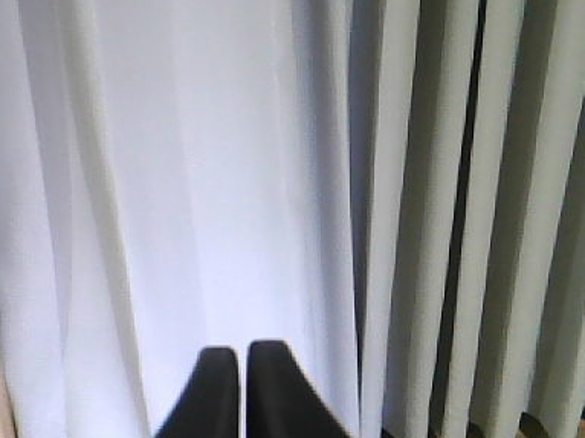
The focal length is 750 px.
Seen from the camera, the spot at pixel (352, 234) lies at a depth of 109 centimeters.
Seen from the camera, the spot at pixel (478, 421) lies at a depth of 135 centimeters.
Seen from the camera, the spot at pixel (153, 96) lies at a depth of 84 centimeters.
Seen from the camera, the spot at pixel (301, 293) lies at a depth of 97 centimeters.
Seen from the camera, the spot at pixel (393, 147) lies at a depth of 103 centimeters.
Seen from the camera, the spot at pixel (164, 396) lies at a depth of 93 centimeters.
